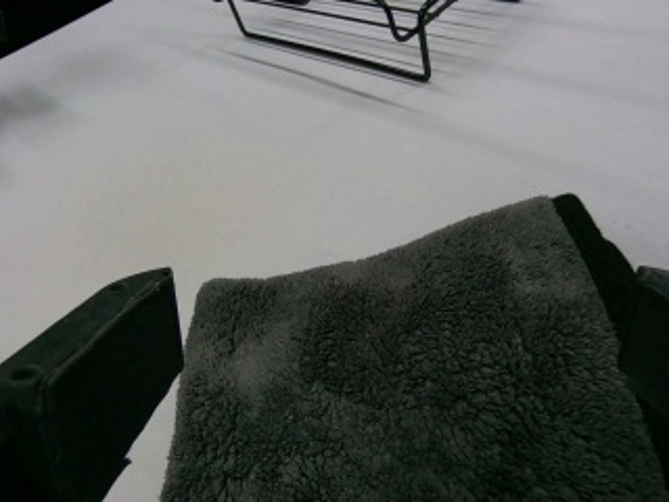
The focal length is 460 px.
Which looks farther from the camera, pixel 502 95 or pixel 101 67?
pixel 101 67

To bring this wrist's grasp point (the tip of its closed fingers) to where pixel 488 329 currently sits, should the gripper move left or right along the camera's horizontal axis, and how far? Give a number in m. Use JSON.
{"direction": "right", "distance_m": 0.031}

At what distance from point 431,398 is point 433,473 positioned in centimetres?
1.9

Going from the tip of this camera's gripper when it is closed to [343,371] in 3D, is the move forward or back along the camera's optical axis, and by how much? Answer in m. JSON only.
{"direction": "forward", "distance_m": 0.029}

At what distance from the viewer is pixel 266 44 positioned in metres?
0.37

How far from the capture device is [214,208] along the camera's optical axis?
9.76 inches

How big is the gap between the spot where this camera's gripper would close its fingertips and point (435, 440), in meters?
0.05

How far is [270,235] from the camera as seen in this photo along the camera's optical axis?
222 mm

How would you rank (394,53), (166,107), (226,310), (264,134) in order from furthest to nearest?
(166,107) → (394,53) → (264,134) → (226,310)

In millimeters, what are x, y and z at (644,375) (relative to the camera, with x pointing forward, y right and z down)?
(79, 57, 23)

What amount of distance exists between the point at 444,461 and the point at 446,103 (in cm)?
19.7

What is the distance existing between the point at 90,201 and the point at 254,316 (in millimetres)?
178

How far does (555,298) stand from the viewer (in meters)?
0.13

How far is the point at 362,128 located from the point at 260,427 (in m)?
0.18

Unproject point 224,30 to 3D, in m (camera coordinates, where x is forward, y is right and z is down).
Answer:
(0.409, -0.098, -0.197)

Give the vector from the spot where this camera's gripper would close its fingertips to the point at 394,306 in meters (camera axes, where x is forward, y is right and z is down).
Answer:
(0.035, 0.005, 0.009)

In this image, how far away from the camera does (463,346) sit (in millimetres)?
131

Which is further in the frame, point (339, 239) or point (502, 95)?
point (502, 95)

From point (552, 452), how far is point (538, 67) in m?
0.22

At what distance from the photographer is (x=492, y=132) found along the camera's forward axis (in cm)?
22.7

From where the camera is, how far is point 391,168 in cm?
23.0

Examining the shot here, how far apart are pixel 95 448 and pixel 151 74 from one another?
0.39 m

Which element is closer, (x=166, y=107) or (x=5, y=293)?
(x=5, y=293)

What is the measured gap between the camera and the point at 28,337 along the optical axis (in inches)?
8.70

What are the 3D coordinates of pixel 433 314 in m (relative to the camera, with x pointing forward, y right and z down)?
(0.139, 0.031, 0.020)

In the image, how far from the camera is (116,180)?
29.2 centimetres

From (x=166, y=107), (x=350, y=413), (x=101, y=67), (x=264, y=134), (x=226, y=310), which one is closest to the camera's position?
(x=350, y=413)
